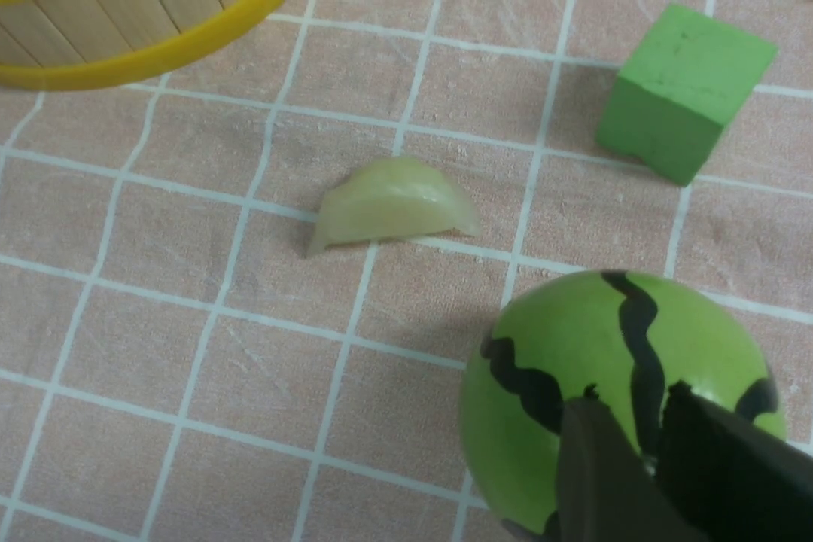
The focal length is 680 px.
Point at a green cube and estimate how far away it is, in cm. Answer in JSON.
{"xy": [683, 90], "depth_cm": 20.0}
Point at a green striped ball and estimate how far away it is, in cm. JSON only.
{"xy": [582, 354], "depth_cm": 15.1}
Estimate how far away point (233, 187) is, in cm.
25.1
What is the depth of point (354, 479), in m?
0.22
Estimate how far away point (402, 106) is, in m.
0.25
